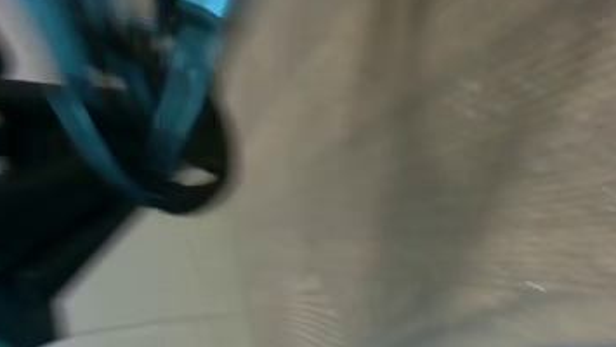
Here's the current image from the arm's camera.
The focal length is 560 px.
**Compute the depth of pixel (x=580, y=264) in camera coordinates. Roughly is fine. Answer in a sentence.**
In camera coordinates, pixel (x=580, y=264) has a depth of 0.16 meters.

**distance camera pixel (x=302, y=172)
Roughly is fine. Answer in a sentence.**
The image puts pixel (x=302, y=172) at a depth of 0.47 meters.

**What's the camera depth reading for pixel (x=151, y=325)? Roughly is fine. Answer in a sentence.**
The image puts pixel (x=151, y=325) at a depth of 0.83 meters.

**Measured from the camera, is pixel (x=365, y=170) farther than pixel (x=601, y=276)?**
Yes.

**Let me check the distance from pixel (x=365, y=170) to pixel (x=151, y=325). Roughly is fine. Answer in a sentence.**
Measured point to point, pixel (x=365, y=170) and pixel (x=151, y=325) are 0.61 meters apart.

**Give me the range from the camera to pixel (x=377, y=39). Roughly is fine. Answer in a sentence.**
The distance between the lens and pixel (x=377, y=39) is 0.30 meters.

